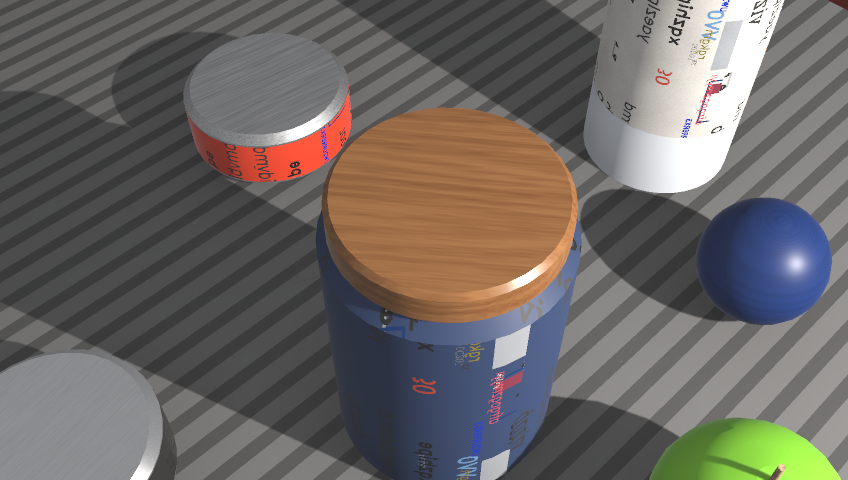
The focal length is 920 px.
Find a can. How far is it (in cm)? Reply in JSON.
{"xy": [268, 107], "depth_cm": 46.0}
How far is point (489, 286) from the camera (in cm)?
26.8
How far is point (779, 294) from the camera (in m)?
0.38
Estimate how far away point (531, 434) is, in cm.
36.2
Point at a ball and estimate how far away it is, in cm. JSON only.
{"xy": [763, 261], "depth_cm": 38.1}
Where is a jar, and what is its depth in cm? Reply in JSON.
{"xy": [447, 289], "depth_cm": 26.7}
